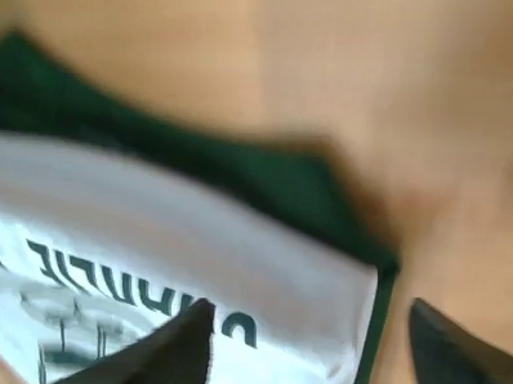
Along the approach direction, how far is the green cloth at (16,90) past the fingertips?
133 mm

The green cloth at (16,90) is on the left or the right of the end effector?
Left

